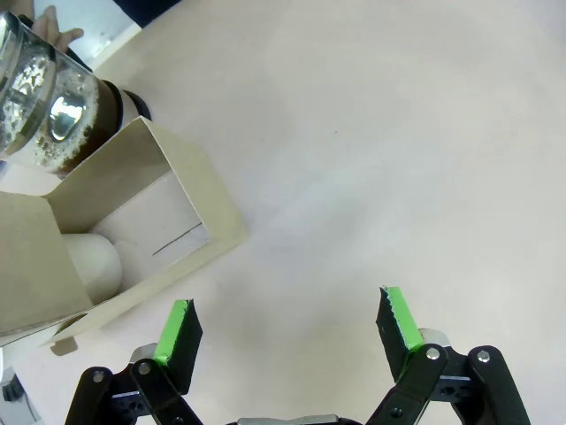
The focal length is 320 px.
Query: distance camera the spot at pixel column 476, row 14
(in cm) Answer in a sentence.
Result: The estimated depth of the spot at pixel column 476, row 14 from the camera is 23.4 cm.
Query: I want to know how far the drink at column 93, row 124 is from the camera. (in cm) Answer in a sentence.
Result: The drink at column 93, row 124 is at a depth of 18.0 cm.
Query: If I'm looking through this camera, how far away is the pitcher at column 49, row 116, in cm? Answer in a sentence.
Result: Looking through the camera, the pitcher at column 49, row 116 is about 14.6 cm away.
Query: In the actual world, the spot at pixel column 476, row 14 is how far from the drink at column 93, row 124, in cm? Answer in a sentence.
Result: The actual distance between the spot at pixel column 476, row 14 and the drink at column 93, row 124 is close to 35.5 cm.
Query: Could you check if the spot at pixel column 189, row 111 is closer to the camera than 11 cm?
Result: no
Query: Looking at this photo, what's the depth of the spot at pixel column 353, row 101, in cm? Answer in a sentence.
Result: The distance between the lens and the spot at pixel column 353, row 101 is 24.5 cm.
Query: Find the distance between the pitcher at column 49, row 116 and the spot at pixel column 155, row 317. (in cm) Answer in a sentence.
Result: In the real scene, the pitcher at column 49, row 116 and the spot at pixel column 155, row 317 are separated by 18.3 cm, point to point.
